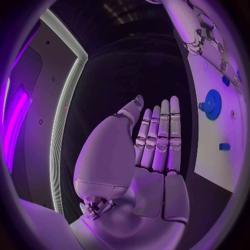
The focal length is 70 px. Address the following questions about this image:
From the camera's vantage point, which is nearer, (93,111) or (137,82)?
(137,82)

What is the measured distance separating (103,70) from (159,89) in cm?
65.8

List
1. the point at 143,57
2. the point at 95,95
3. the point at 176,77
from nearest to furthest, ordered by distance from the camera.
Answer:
the point at 176,77, the point at 143,57, the point at 95,95

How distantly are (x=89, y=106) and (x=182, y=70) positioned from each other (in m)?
0.902

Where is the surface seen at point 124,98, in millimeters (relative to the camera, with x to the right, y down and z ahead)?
(-15, -163, 529)

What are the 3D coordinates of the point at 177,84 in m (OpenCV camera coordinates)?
(0.362, -0.232, 0.390)

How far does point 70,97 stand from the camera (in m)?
0.930

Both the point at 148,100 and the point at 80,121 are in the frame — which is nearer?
the point at 148,100

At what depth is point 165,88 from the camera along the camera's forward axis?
1.379 feet

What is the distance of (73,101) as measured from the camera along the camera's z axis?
2.893 ft

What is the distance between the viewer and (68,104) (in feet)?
3.000

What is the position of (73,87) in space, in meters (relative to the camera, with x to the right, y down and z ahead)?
(-0.892, -0.514, 0.955)

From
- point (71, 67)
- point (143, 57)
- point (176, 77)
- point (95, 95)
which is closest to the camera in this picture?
point (176, 77)

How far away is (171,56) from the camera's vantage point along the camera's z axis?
44.7cm

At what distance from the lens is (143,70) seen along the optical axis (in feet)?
1.693

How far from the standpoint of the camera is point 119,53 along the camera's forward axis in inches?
27.04

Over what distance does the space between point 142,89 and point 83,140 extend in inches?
25.37

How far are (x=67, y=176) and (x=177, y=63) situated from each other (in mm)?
1513

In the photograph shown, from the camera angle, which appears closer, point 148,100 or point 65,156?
point 148,100

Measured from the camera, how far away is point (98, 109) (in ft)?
2.015

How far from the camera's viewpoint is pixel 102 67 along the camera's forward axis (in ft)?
2.416

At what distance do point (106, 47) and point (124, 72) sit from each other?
0.734m

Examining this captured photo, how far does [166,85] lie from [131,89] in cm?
26.4
